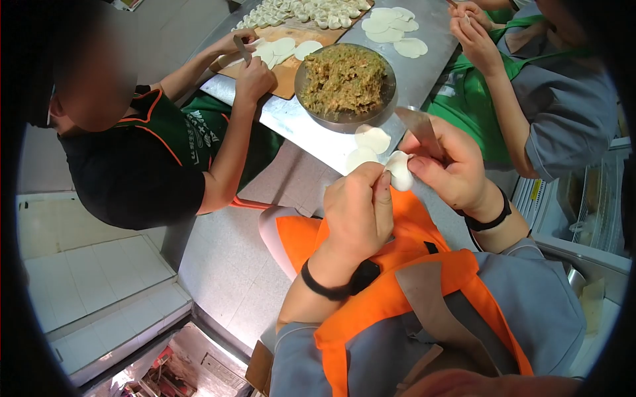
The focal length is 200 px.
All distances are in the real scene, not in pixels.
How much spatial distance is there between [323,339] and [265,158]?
0.599 m

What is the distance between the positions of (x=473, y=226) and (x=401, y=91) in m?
0.353

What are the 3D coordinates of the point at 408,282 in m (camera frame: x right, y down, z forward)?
(0.102, 0.097, 0.228)

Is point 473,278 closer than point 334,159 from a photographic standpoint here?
Yes

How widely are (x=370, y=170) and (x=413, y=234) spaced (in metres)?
0.330

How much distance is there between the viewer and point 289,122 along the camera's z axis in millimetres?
449

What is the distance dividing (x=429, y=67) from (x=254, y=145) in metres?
0.553

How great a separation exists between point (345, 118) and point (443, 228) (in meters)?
0.900

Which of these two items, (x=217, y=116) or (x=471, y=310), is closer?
(x=471, y=310)

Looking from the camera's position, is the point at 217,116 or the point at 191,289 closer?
the point at 217,116

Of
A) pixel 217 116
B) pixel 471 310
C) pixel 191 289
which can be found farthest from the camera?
pixel 191 289

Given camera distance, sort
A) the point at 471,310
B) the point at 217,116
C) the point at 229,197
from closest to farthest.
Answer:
1. the point at 471,310
2. the point at 229,197
3. the point at 217,116

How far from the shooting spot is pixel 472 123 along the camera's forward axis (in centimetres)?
40.5

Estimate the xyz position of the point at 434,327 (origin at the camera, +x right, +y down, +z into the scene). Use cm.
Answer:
(10.4, 11.7, 15.0)

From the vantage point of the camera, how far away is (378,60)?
307mm

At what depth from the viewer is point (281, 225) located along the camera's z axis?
60.8 centimetres

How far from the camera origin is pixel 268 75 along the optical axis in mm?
391

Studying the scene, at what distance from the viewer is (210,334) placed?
1210mm

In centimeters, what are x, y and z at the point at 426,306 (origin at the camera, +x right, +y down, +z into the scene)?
(10.4, 10.6, 17.5)

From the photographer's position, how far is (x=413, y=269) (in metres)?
0.248

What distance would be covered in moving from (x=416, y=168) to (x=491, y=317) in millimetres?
183

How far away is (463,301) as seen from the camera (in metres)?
0.182

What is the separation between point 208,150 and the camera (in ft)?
1.546
